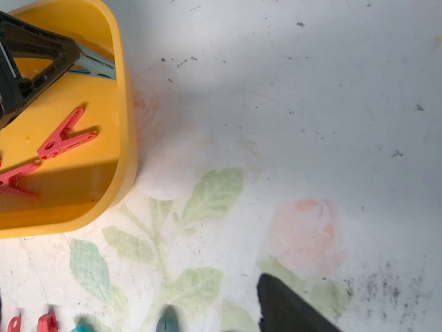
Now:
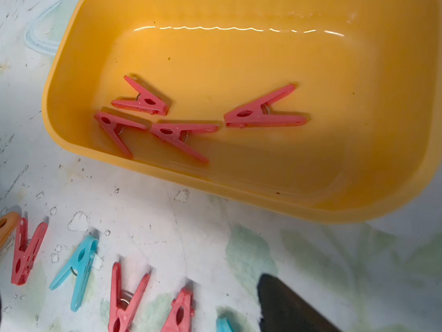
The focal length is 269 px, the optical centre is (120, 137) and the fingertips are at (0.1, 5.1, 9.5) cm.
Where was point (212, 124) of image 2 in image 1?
[31, 163]
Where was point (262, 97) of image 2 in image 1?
[61, 125]
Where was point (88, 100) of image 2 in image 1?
out of view
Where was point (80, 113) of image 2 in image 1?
out of view
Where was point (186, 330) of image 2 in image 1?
out of view
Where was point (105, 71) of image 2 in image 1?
out of view
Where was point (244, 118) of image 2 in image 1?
[52, 149]
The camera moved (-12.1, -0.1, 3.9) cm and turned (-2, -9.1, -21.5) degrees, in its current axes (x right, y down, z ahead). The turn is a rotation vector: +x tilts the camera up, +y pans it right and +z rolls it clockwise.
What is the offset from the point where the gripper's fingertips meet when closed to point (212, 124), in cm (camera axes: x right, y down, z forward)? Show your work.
In image 1: (31, 163)
Lens distortion: small
With the camera's turn undone = (31, 163) rotated by (2, 9.1, 21.5) degrees = (74, 128)
Shift in x = 74 - 212 = -138 px
Pixels from centre = 74 - 120 = -46 px
Depth = (focal length * move right - pixels from centre * move ahead) / shift = (269 * (-12.1) - (-46) * 3.9) / (-138) = (-3254.9 - (-179.4)) / (-138) = -3075.5 / (-138) = 22.3 cm
Right of the camera = (x - centre x) * depth / focal length = (212 - 120) * 22.3 / 269 = 7.6 cm
Down from the camera = (y - centre y) * depth / focal length = (124 - 137) * 22.3 / 269 = -1.1 cm
Offset = (right, down, depth) - fingertips = (7.6, -1.1, 22.3) - (0.1, 5.1, 9.5) = (7.5, -6.2, 12.8) cm
Between the fingers? no
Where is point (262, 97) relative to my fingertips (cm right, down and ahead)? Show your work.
In image 1: (61, 125)
Lens distortion: small
With the camera's turn undone = (61, 125) rotated by (2, 9.1, 21.5) degrees = (114, 103)
Shift in x = 114 - 262 = -148 px
Pixels from centre = 114 - 120 = -6 px
Depth = (focal length * move right - pixels from centre * move ahead) / shift = (269 * (-12.1) - (-6) * 3.9) / (-148) = (-3254.9 - (-23.4)) / (-148) = -3231.5 / (-148) = 21.8 cm
Right of the camera ≈ 11.5 cm
Down from the camera ≈ -3.0 cm
Offset = (right, down, depth) - fingertips = (11.5, -3.0, 21.8) - (0.1, 5.1, 9.5) = (11.4, -8.1, 12.3) cm
Between the fingers? no
